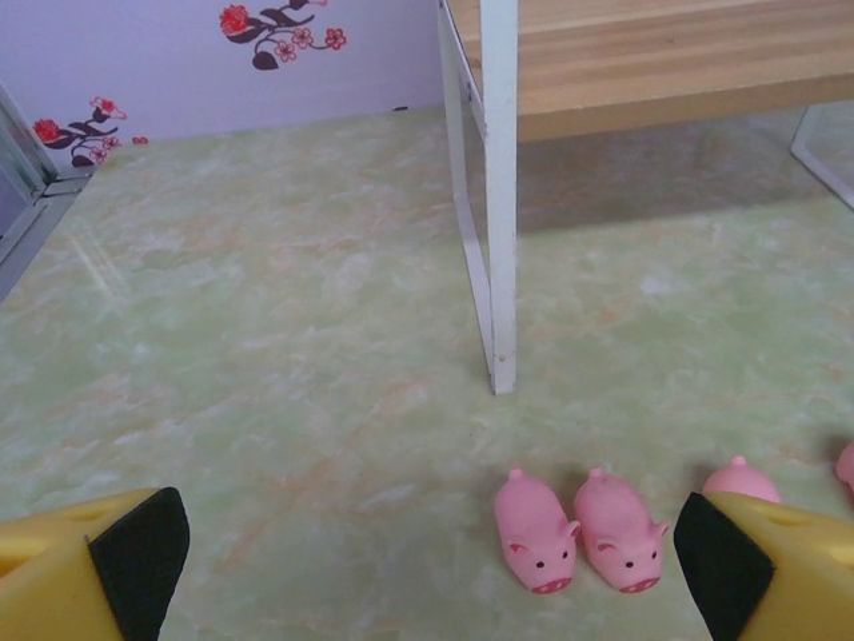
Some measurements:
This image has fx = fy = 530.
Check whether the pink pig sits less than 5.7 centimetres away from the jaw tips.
No
